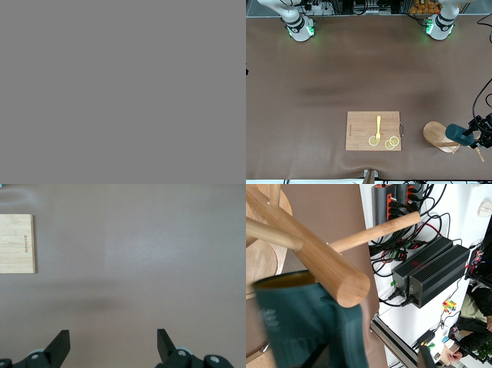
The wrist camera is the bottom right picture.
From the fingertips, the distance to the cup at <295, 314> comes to 0.074 m.
